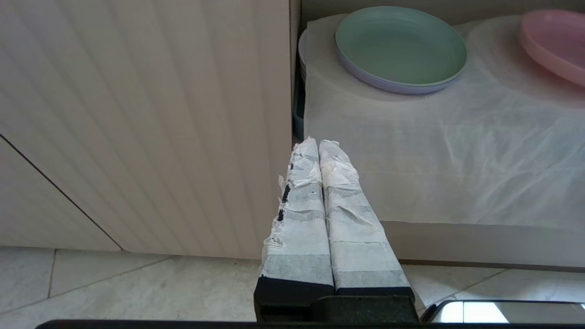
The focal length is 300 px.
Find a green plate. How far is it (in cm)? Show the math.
Pixel: (401, 45)
Edges: (335, 33), (463, 66)
Span in pixels = sqrt((463 - 335)^2 + (66 - 33)^2) = 132 px
Physical span: about 18.8 cm
Distance = focal length * physical span / span in pixels = 300 * 18.8 / 132 = 42.7 cm
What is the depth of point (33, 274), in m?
0.736
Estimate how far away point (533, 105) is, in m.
0.392
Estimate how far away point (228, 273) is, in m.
0.712
